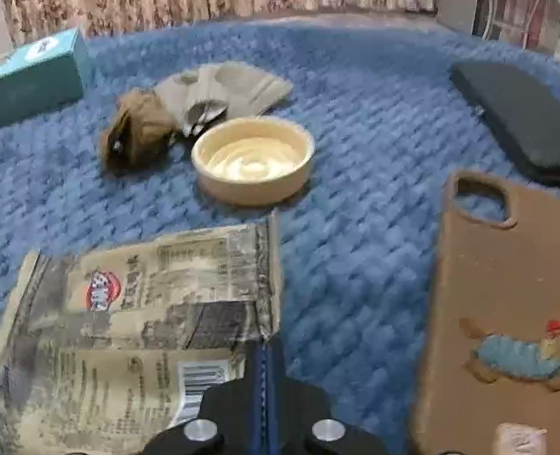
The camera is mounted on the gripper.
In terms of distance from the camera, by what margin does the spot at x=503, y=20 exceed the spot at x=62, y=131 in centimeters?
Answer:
about 180.4 cm
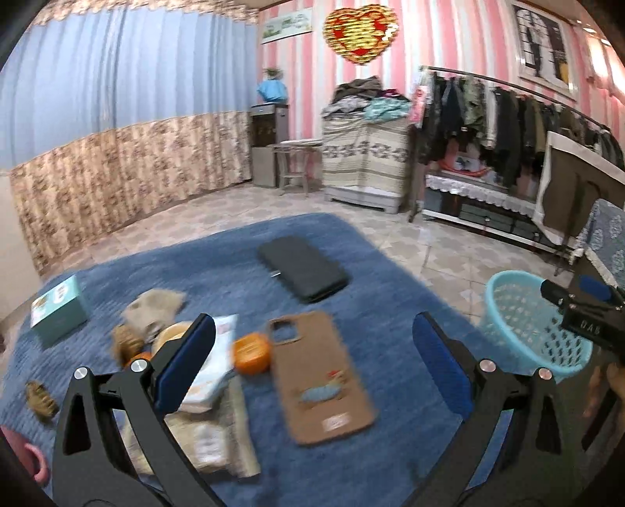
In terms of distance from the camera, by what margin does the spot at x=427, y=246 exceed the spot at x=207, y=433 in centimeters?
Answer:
about 138.0 cm
